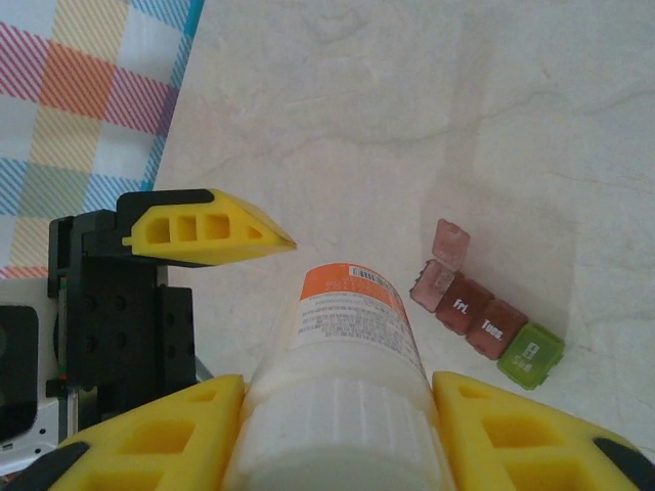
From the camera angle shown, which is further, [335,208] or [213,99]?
[213,99]

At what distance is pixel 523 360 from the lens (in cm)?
27.6

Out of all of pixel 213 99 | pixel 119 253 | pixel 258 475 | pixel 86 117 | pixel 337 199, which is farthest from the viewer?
pixel 86 117

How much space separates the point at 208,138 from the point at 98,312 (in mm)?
448

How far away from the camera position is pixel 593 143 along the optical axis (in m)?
0.277

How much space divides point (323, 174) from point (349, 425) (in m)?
0.384

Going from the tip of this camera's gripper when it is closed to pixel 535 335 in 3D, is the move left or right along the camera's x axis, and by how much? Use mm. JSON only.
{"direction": "right", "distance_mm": 144}

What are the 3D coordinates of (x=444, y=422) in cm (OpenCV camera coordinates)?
(2.3, 3.3, 7.6)

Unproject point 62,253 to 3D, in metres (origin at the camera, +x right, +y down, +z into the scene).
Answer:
(-0.111, 0.003, 0.170)

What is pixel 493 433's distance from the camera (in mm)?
68

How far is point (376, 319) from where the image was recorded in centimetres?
9.4

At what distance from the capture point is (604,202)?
0.272 meters

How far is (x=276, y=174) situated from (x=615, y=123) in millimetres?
328

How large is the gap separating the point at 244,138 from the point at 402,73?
9.03 inches

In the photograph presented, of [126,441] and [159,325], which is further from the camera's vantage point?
[159,325]

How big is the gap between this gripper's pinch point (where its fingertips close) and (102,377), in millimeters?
119

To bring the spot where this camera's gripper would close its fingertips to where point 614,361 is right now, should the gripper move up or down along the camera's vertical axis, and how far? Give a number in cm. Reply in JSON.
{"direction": "down", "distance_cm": 4.1}

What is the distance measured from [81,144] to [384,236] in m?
0.521

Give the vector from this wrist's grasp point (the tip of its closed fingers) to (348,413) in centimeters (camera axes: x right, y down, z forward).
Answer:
(0.3, -0.8, -2.7)

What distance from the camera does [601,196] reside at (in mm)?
273

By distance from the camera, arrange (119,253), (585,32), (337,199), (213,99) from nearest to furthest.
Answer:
1. (119,253)
2. (585,32)
3. (337,199)
4. (213,99)

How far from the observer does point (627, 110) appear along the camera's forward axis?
266 millimetres

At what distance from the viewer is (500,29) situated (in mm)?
320

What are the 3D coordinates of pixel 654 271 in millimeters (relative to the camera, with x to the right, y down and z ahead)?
(211, 16, 254)

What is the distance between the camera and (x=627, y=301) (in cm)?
26.1

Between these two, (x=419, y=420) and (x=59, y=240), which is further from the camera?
(x=59, y=240)

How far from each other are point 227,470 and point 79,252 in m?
0.135
